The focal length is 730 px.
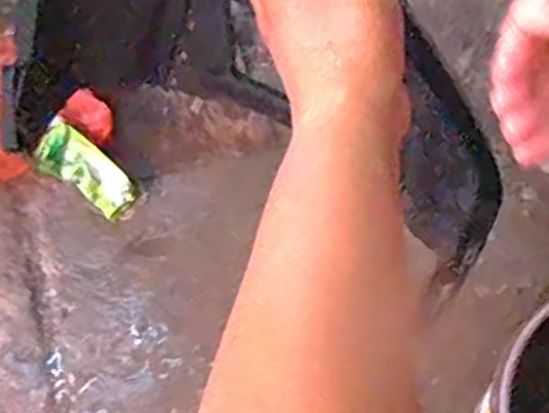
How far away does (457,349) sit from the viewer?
805 millimetres

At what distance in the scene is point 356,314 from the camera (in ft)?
0.812

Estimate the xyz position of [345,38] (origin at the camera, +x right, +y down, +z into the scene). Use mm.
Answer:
(30, -66, 300)

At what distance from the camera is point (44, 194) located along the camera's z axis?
0.911 m

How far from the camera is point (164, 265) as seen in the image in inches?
34.44

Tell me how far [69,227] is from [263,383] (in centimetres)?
70.9

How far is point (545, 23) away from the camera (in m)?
0.295

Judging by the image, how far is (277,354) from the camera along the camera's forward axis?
0.228m

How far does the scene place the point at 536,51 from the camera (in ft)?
1.042

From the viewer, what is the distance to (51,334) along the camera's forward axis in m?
0.842

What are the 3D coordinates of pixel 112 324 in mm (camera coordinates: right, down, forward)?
(-181, 136, 840)

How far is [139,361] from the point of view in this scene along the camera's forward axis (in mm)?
821

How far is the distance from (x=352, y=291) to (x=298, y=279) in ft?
0.065

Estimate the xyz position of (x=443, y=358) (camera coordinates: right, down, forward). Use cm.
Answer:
(19.4, 17.4, 80.1)
